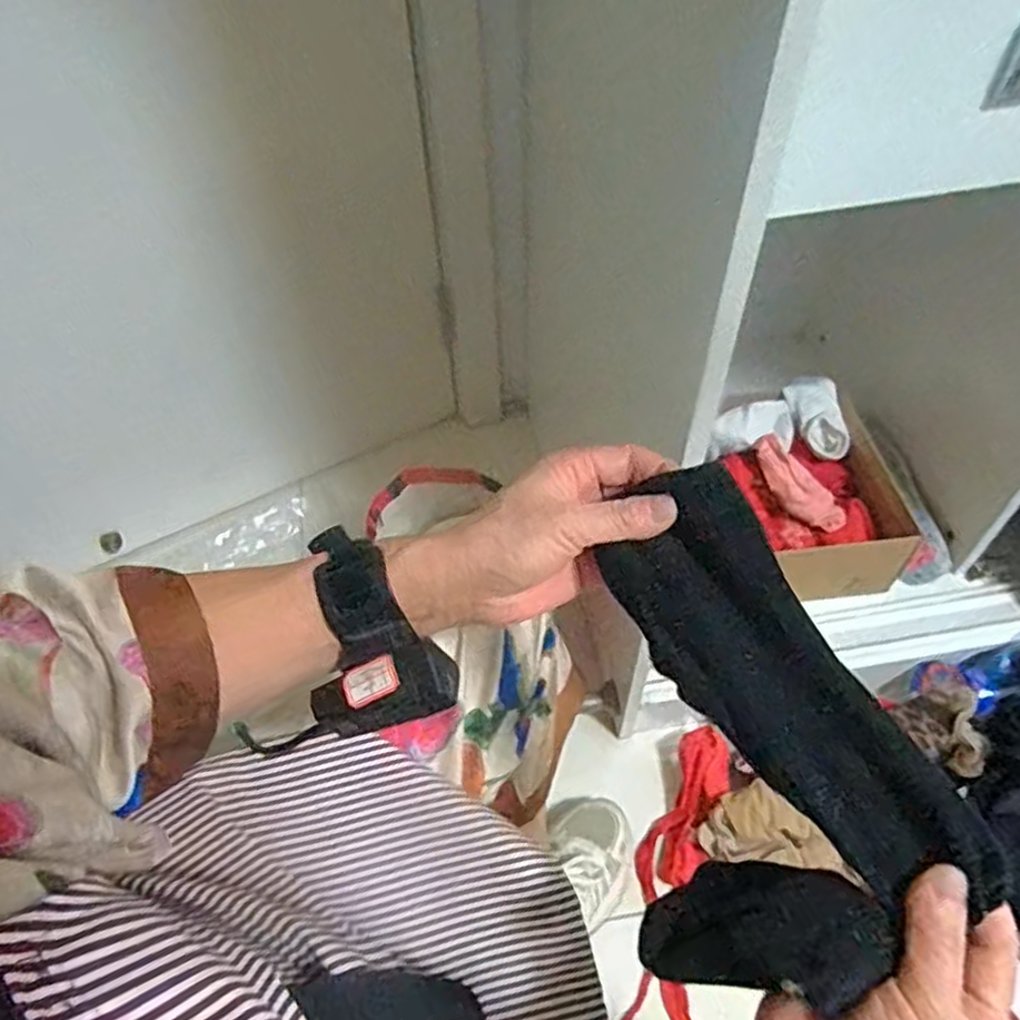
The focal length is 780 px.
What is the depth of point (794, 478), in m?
0.931
